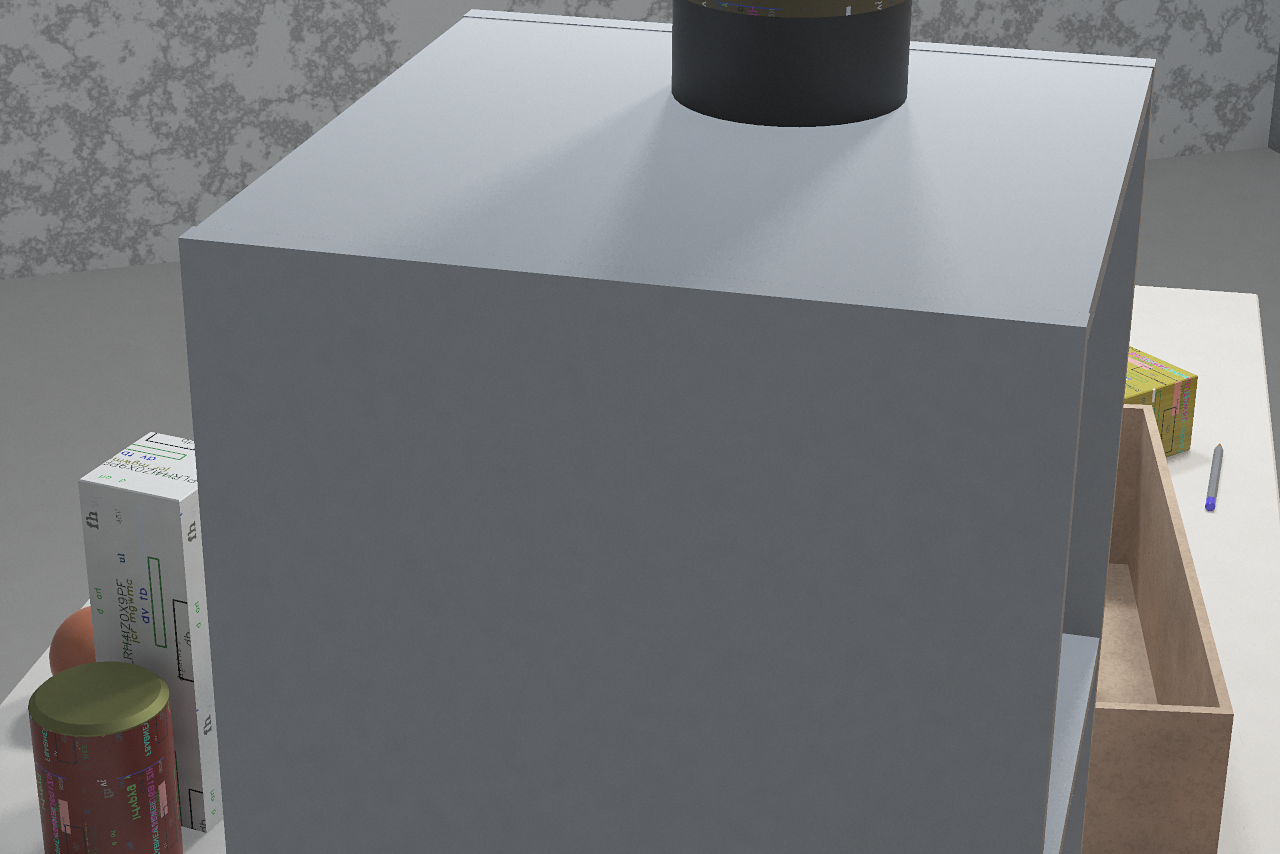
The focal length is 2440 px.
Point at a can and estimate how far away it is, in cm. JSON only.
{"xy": [105, 761], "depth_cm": 127.9}
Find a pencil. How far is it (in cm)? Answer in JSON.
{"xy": [1214, 478], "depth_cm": 179.1}
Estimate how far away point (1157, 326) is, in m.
2.081
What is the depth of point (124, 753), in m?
1.281
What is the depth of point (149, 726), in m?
1.287
